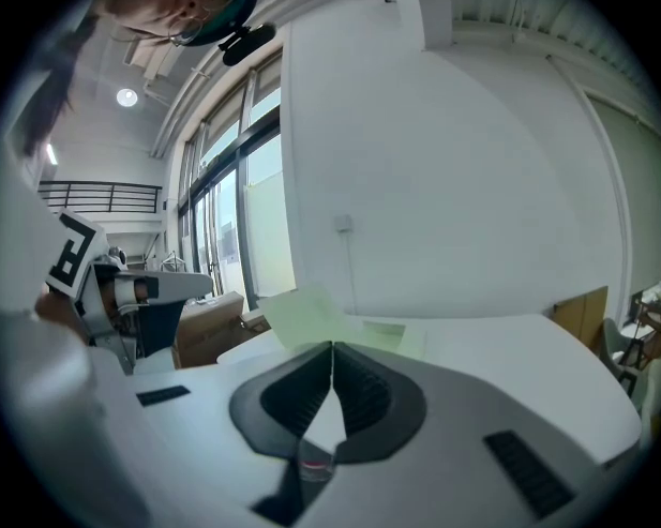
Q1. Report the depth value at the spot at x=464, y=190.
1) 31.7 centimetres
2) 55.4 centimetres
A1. 2

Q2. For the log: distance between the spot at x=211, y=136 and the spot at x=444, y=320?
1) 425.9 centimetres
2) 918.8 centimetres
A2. 1

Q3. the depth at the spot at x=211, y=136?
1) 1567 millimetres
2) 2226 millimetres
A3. 2

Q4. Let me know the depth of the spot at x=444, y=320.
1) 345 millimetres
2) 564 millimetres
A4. 2

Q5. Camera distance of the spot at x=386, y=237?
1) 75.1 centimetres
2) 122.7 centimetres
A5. 1

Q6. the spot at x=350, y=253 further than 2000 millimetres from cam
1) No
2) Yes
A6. 1

